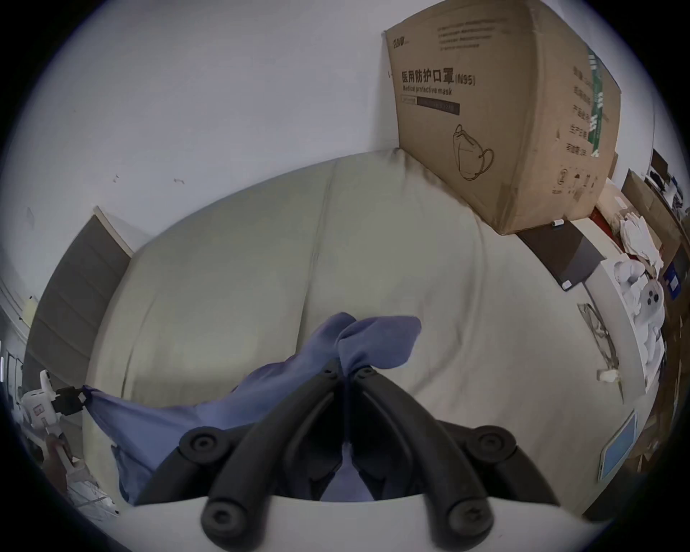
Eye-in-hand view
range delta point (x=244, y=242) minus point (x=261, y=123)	-0.101 m.
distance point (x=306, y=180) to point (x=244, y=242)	0.299 m.
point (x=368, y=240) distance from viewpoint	0.373 m.
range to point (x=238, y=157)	0.630 m.
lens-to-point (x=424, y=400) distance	0.196 m.
